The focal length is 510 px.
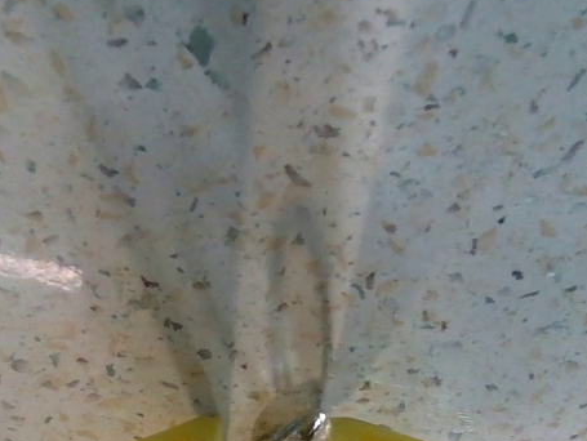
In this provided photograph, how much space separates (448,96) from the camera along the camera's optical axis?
6.9 centimetres

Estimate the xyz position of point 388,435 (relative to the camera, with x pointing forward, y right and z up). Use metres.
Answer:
(0.080, 0.015, -0.035)

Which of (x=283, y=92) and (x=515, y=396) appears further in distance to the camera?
(x=515, y=396)

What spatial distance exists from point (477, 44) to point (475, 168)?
1.7 cm

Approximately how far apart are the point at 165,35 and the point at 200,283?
35 millimetres

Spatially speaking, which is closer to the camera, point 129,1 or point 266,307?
point 129,1

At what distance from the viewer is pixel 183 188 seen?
0.229ft

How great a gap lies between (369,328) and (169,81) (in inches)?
1.95

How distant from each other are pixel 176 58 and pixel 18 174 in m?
0.026

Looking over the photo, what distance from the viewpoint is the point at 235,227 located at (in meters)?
0.073

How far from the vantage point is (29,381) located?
3.14 inches

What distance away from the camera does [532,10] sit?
66 millimetres

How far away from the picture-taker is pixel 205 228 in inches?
2.86

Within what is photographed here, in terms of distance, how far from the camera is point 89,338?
78mm

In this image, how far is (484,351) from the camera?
89mm

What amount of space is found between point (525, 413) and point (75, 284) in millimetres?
86

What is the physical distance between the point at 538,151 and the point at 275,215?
3.9 cm

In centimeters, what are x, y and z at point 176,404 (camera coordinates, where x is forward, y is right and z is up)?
(8.6, -2.1, -3.2)

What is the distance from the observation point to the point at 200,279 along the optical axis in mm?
76

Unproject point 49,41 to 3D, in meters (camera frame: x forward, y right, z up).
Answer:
(0.060, -0.029, 0.021)
